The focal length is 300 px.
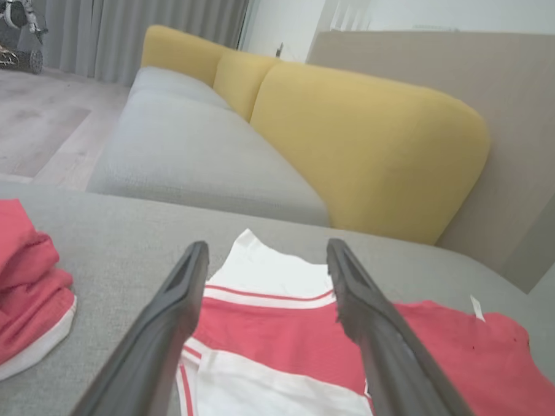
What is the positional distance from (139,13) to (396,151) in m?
3.40

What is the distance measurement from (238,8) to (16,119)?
2.67m

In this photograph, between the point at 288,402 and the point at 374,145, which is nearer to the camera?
the point at 288,402

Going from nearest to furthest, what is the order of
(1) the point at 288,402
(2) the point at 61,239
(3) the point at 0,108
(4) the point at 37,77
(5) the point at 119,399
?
(5) the point at 119,399, (1) the point at 288,402, (2) the point at 61,239, (3) the point at 0,108, (4) the point at 37,77

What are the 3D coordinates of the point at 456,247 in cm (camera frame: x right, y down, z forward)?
(50.6, 11.3, 85.7)

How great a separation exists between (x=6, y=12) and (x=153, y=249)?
332.3 cm

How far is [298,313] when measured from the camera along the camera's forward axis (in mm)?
294

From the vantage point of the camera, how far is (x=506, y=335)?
367 mm

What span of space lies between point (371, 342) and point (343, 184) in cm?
78.1

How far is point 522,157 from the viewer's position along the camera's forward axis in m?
0.75

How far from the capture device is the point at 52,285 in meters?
0.21

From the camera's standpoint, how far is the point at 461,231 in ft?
2.79

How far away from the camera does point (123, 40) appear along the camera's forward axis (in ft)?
10.10

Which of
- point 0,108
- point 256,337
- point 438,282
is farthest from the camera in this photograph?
point 0,108

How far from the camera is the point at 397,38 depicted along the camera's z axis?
1.21m

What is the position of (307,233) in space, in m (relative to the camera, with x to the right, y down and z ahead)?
(0.050, 0.043, 0.502)

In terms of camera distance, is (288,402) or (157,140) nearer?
(288,402)

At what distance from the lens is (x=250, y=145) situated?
97.8cm

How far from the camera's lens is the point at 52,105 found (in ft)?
6.18

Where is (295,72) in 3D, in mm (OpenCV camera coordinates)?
(74, -561, 1273)

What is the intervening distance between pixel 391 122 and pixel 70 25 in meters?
3.51

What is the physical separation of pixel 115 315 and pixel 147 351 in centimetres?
20.8

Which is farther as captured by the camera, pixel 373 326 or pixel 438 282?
pixel 438 282
